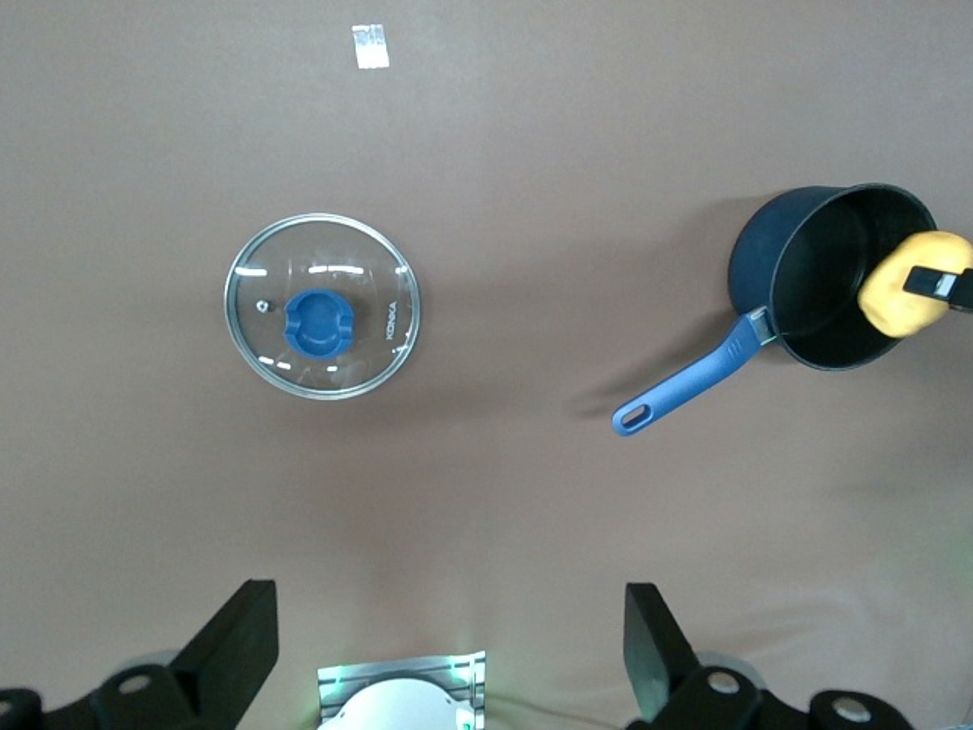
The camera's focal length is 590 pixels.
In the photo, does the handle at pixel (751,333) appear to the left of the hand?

No.

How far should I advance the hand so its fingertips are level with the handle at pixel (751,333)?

Approx. 36.6 centimeters.

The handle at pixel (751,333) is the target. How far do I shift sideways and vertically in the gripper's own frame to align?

Right 24.2 centimeters, up 6.4 centimeters.

